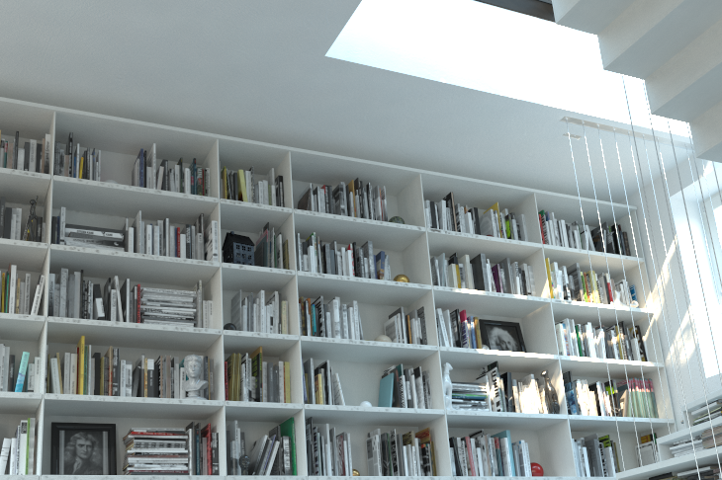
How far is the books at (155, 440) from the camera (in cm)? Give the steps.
Opposite edges: (123, 439), (187, 439)
Real size ≈ 31.2 cm
Size in pixels = 187 - 123 = 64 px
Focal length ≈ 880 px
Distance = focal length × real size / size in pixels = 880 × 31.2 / 64 = 429.0 cm
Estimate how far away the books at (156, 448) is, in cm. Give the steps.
Opposite edges: (126, 447), (187, 447)
Real size ≈ 29.3 cm
Size in pixels = 187 - 126 = 61 px
Distance = focal length × real size / size in pixels = 880 × 29.3 / 61 = 422.7 cm
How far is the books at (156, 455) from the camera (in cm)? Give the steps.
Opposite edges: (126, 452), (188, 456)
Real size ≈ 30.0 cm
Size in pixels = √((188 - 126)² + (456 - 452)²) = 62 px
Distance = focal length × real size / size in pixels = 880 × 30.0 / 62 = 425.8 cm
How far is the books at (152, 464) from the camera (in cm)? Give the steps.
Opposite edges: (124, 462), (187, 463)
Real size ≈ 30.8 cm
Size in pixels = √((187 - 124)² + (463 - 462)²) = 63 px
Distance = focal length × real size / size in pixels = 880 × 30.8 / 63 = 430.2 cm
